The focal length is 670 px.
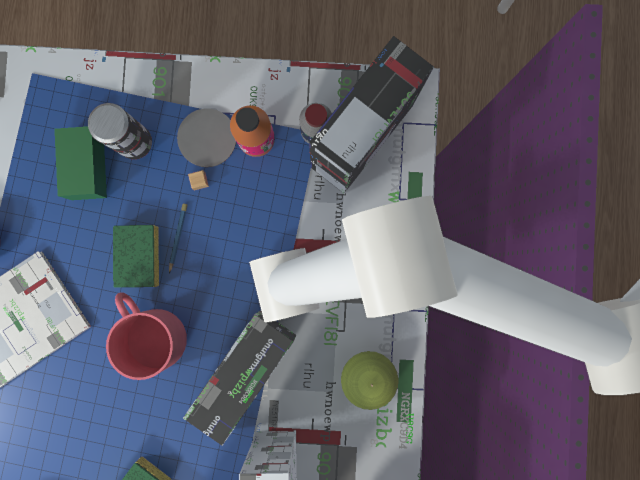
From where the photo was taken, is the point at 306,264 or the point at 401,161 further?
the point at 401,161

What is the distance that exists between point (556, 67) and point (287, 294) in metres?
0.464

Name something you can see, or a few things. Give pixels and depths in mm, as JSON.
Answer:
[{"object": "bottle", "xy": [252, 130], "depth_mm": 892}, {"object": "block", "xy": [79, 164], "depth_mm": 956}]

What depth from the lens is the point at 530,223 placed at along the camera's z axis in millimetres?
948

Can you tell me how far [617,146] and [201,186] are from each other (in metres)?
1.292

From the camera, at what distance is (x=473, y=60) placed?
6.008 feet

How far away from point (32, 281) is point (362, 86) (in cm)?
56.1

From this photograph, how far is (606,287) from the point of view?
1.799m

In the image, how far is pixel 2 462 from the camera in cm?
98.9

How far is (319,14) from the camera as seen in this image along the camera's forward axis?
6.031 feet

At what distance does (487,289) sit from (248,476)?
1.343ft

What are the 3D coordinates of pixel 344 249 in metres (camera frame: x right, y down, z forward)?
(0.020, 0.008, 0.560)

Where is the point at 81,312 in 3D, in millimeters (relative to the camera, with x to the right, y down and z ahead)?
(-354, 107, 999)

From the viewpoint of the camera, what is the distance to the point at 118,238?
0.972 m

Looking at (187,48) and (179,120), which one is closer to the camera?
(179,120)

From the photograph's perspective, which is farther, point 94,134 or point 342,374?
point 342,374

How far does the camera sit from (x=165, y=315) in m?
0.954

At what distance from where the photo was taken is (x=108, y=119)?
0.879 metres
